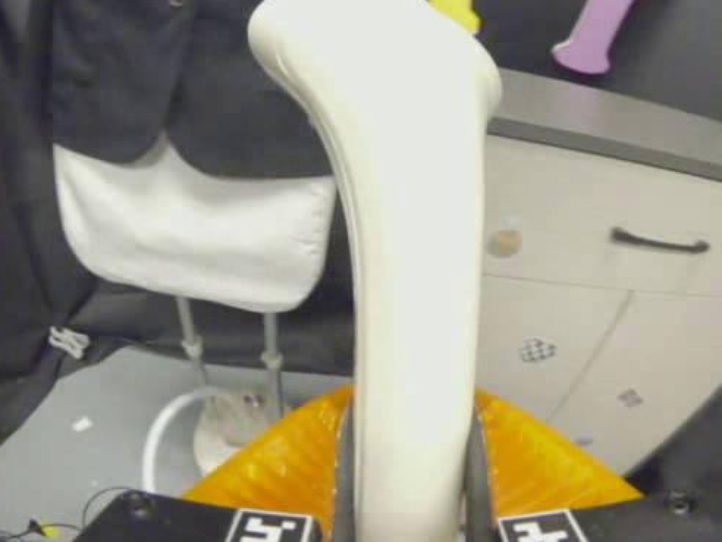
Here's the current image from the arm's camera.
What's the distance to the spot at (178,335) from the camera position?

60 inches.

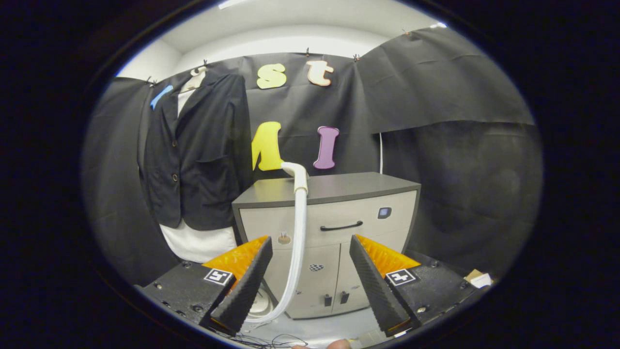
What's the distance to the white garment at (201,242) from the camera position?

15 inches.

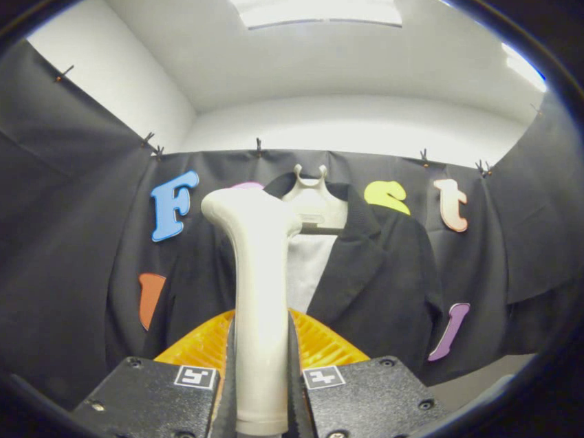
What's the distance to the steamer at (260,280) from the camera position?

5 inches.

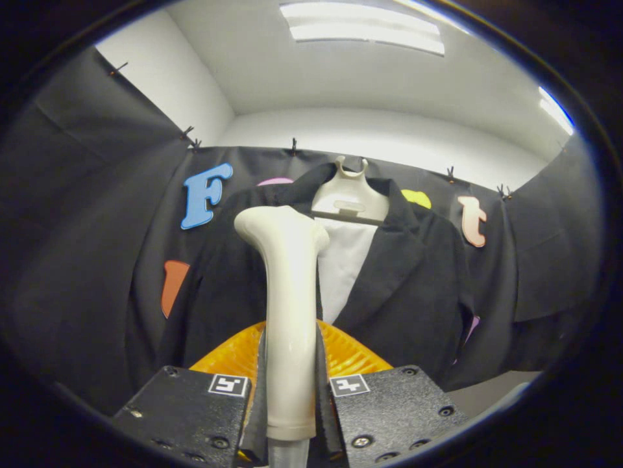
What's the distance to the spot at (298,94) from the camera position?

69 inches.

